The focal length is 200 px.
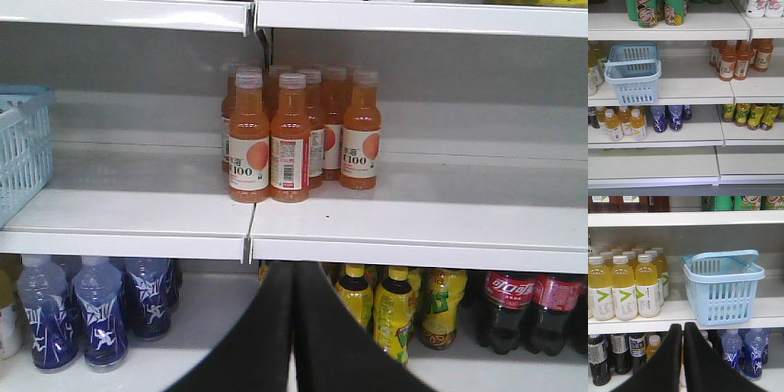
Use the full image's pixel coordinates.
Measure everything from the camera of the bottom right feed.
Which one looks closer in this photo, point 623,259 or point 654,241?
point 623,259

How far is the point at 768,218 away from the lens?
502 millimetres

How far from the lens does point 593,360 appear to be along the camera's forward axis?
0.72 m

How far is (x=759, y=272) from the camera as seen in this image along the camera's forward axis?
0.51 m

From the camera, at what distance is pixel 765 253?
89.8 cm

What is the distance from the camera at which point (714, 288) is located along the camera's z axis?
50.9 centimetres

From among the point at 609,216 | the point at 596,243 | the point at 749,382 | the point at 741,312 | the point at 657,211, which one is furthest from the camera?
the point at 596,243

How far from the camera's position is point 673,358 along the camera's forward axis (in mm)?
80

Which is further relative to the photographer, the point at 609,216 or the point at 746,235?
the point at 746,235

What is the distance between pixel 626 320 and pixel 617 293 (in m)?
0.09

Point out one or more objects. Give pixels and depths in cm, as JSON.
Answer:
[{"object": "basket", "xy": [728, 298], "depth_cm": 53.7}]

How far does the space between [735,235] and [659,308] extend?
0.47 m

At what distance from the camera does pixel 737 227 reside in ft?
2.80

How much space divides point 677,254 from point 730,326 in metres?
0.42

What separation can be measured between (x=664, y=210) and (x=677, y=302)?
33.9 cm

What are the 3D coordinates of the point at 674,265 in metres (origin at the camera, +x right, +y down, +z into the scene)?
(-0.051, -0.127, 0.902)

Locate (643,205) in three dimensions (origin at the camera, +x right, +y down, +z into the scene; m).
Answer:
(-0.116, -0.237, 0.543)

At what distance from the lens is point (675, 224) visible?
494 mm
